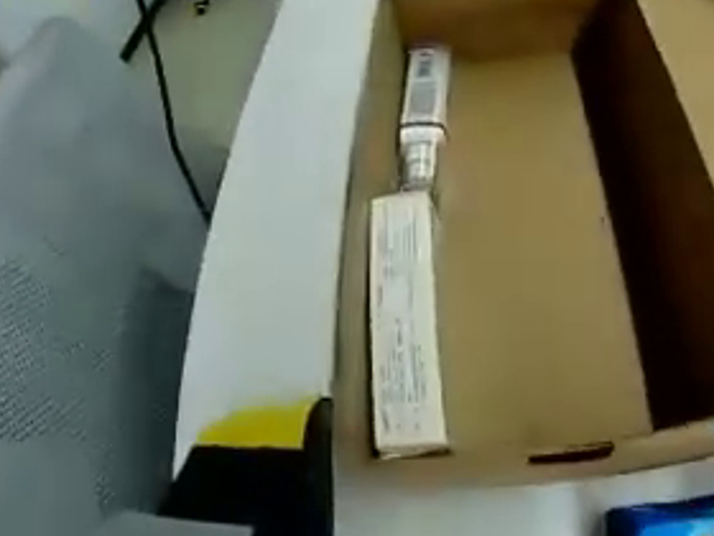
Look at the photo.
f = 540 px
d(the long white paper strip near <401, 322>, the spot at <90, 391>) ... 22 cm.
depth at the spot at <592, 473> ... 20 cm.
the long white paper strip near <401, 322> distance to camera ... 22 cm.
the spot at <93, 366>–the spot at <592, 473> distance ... 29 cm.
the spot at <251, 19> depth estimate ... 180 cm.
